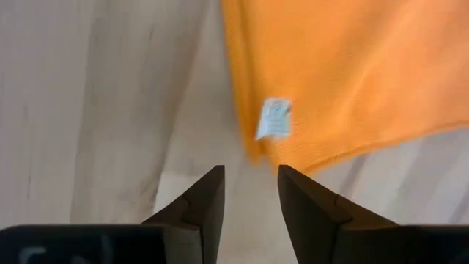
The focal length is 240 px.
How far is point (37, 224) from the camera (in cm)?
13.5
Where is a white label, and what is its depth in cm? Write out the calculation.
Pixel: (275, 119)
Opposite edges: (272, 97), (272, 138)
Size in the image = 138 − 97 = 41 px
Actual size ≈ 2.5 cm
Distance = focal length × actual size ÷ size in the image = 240 × 2.5 ÷ 41 = 14.6 cm
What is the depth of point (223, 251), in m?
0.17
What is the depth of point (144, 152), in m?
0.14
